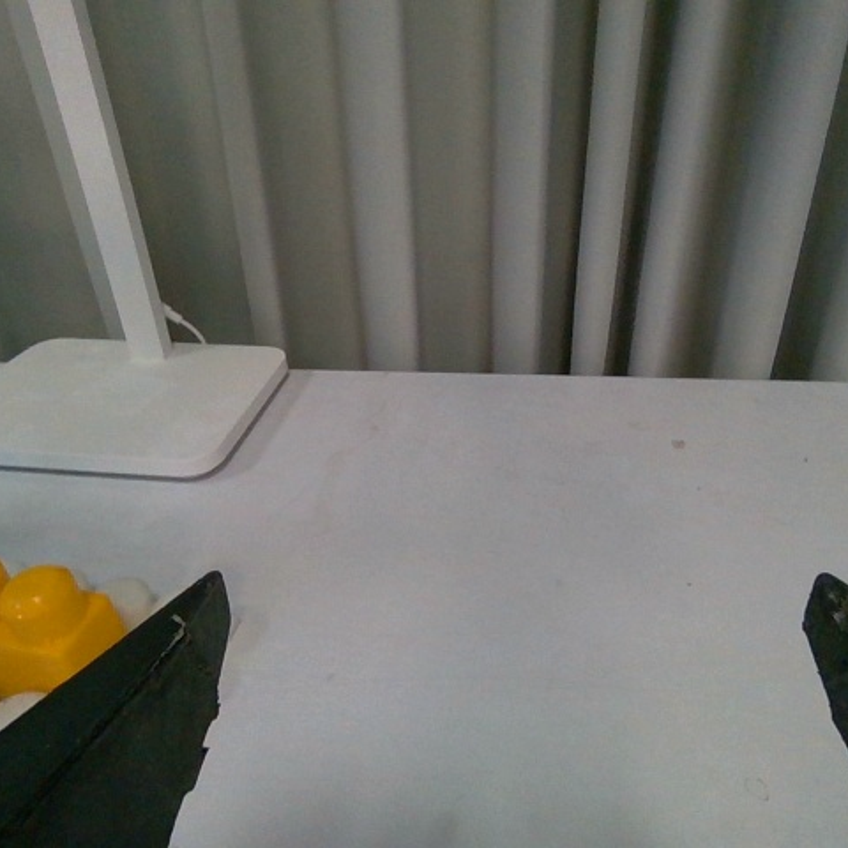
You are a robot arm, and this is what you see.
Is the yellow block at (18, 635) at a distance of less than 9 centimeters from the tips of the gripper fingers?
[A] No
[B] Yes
[A] No
